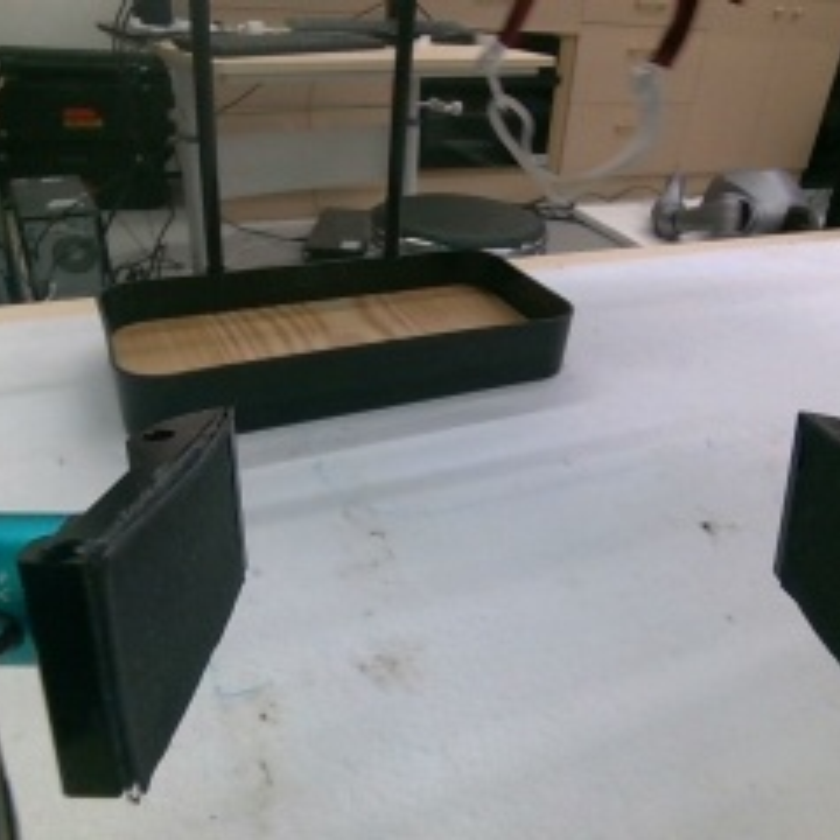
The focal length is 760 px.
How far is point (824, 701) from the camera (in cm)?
20.8
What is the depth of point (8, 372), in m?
0.341
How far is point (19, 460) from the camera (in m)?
0.283
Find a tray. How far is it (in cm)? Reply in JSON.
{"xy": [327, 376], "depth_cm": 30.6}
